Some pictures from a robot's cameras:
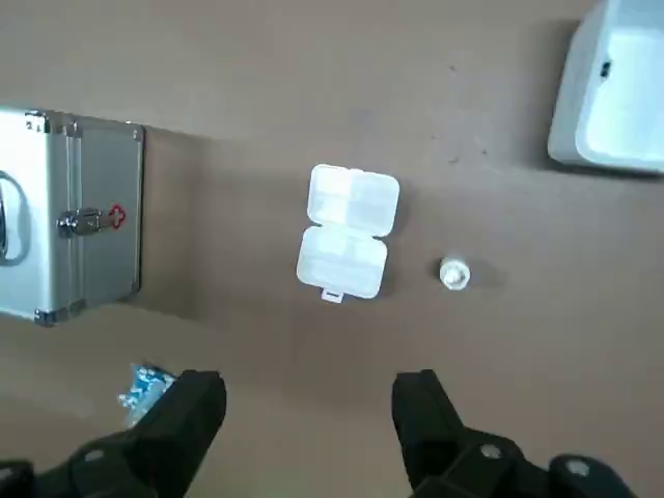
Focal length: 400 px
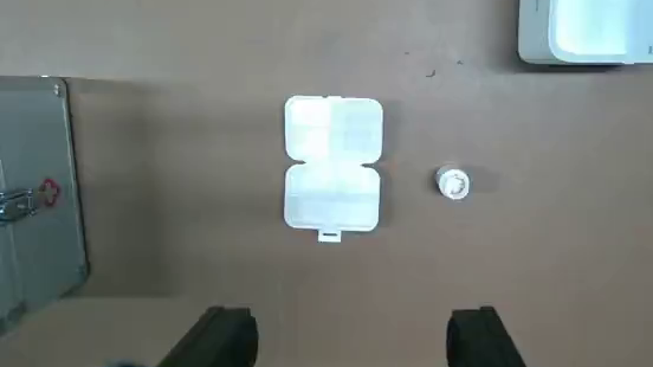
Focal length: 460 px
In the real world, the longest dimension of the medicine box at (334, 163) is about 0.164 meters.
